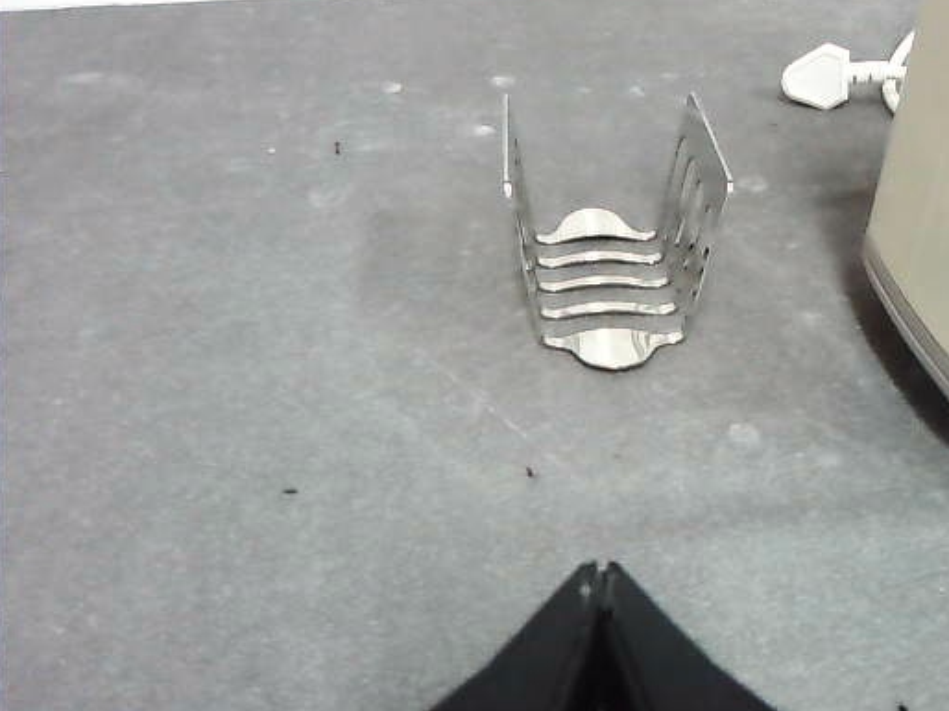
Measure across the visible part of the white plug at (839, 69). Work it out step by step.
Actual span ≈ 2.9 cm
Edges: (829, 44), (848, 90)
Span in the image = √((848 − 829)² + (90 − 44)²) = 50 px
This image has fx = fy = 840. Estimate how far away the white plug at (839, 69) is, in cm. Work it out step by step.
Distance = focal length × actual span ÷ span in the image = 840 × 2.9 ÷ 50 = 48.7 cm
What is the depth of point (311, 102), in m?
0.48
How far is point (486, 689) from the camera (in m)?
0.09
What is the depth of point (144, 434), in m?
0.28
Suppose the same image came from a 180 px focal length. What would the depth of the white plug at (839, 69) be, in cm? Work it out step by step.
Distance = focal length × actual span ÷ span in the image = 180 × 2.9 ÷ 50 = 10.4 cm
